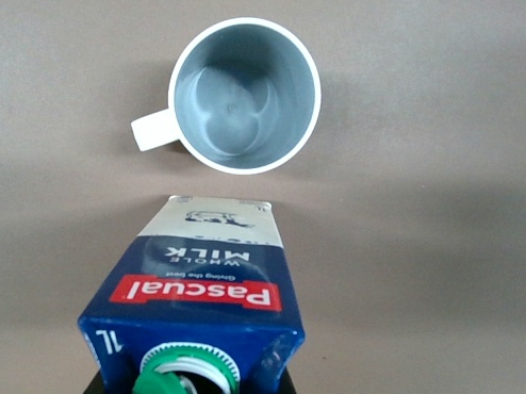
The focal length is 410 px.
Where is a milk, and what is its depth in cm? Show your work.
Pixel: (197, 296)
Edge pixels: (89, 343), (303, 339)
Size in the image = sqrt((303 - 89)^2 + (343 - 339)^2) = 214 px
Real size: about 6.5 cm
Depth = focal length * real size / size in the image = 410 * 6.5 / 214 = 12.5 cm
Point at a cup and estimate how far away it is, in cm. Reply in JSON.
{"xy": [245, 94], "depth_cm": 31.1}
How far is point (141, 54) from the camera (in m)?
0.302
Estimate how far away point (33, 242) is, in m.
0.332
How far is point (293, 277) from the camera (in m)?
0.349
